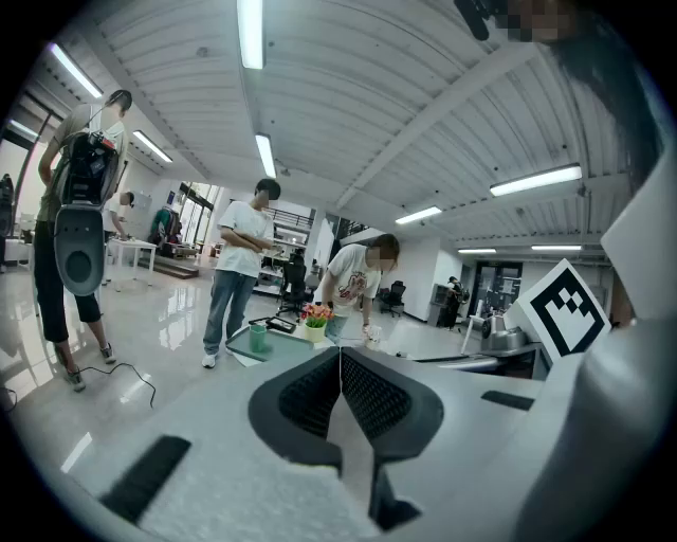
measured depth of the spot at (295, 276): 2.61 m
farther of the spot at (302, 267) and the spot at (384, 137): the spot at (302, 267)
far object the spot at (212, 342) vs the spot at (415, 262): the spot at (415, 262)
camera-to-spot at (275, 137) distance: 2.03 m
